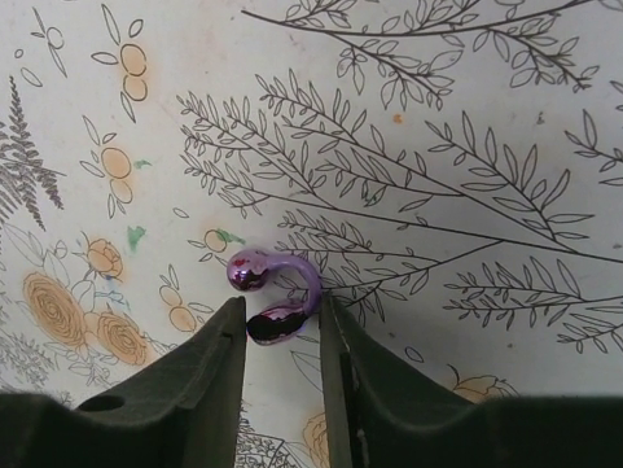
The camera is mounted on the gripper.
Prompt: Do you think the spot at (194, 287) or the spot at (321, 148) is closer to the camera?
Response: the spot at (321, 148)

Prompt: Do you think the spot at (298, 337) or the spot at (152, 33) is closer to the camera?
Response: the spot at (152, 33)

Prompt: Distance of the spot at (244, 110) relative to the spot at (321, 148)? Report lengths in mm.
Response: 24 mm

